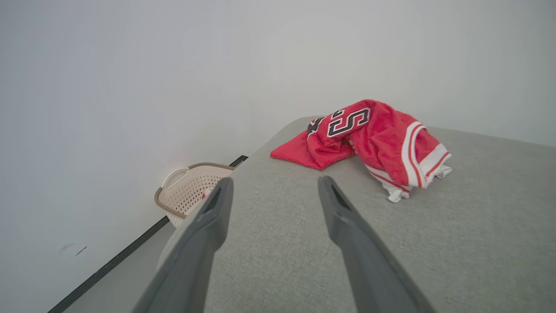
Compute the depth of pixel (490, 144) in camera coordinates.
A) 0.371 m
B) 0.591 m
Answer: A
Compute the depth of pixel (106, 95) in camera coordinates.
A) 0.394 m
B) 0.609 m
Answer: B
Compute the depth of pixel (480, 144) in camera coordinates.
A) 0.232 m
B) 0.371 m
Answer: B
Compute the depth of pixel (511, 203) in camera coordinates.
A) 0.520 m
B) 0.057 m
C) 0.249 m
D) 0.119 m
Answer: C
